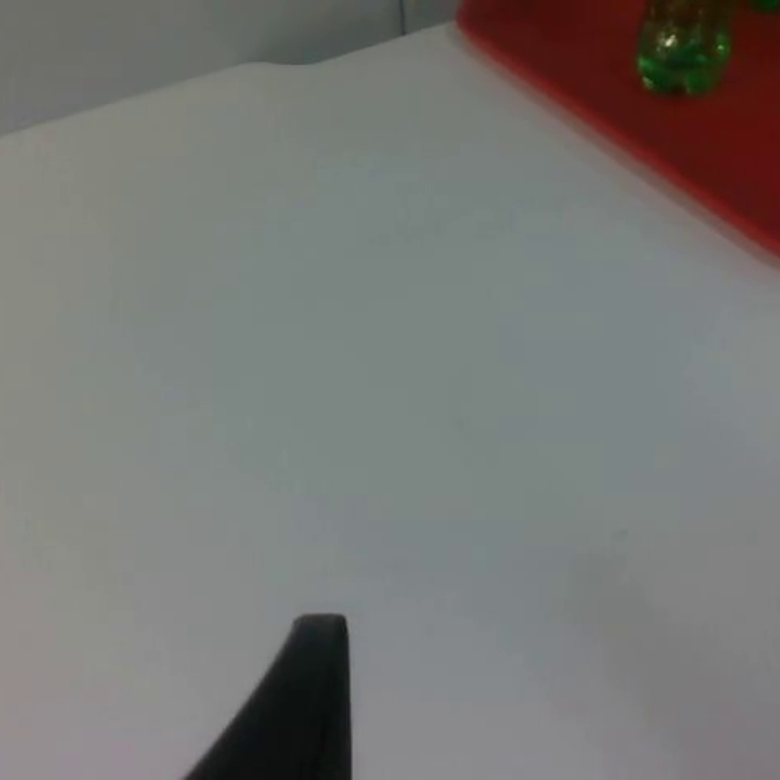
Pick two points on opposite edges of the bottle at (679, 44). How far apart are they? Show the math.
Actual size ≈ 6.0 cm
Edge pixels: (638, 40), (731, 49)
Size in the image = √((731 − 638)² + (49 − 40)²) = 93 px
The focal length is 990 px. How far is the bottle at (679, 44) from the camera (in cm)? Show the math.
Depth = focal length × actual size / size in the image = 990 × 6.0 / 93 = 63.9 cm
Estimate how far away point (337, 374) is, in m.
0.535
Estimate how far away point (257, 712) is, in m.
0.091
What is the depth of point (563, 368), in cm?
52.5
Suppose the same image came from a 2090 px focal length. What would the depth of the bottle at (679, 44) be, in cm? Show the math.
Depth = focal length × actual size / size in the image = 2090 × 6.0 / 93 = 134.8 cm
